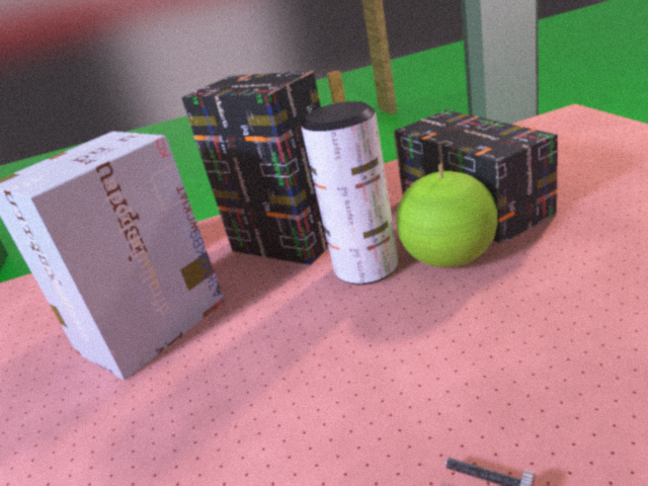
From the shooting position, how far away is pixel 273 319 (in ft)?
1.340

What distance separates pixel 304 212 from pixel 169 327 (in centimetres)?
14.0

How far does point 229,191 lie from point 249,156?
50mm

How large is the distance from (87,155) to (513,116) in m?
1.741

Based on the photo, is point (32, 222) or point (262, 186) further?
point (262, 186)

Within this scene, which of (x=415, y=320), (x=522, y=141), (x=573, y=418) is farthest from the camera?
(x=522, y=141)

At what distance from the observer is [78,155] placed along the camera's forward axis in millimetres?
372

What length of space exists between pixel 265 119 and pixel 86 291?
0.175 meters

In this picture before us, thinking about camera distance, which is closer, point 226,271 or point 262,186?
point 262,186

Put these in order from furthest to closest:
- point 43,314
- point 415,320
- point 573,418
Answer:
point 43,314 → point 415,320 → point 573,418

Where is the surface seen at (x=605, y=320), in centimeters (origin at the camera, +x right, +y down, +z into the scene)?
(17.9, 4.9, 33.6)

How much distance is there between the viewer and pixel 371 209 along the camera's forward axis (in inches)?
15.34

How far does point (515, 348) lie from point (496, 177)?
0.139 metres

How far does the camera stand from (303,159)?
1.435 feet

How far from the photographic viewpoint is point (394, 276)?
0.425 m

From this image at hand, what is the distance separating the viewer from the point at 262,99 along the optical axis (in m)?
0.398

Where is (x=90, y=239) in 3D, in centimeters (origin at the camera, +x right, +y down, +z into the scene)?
(-14.8, -0.2, 34.4)

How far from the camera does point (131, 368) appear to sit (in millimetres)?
383

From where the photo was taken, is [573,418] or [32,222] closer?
[573,418]

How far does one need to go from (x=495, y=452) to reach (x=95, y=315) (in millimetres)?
258

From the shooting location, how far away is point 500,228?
42.7cm

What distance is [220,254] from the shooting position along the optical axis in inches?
20.35

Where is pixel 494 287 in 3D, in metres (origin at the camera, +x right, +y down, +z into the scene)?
(0.124, 0.032, 0.388)
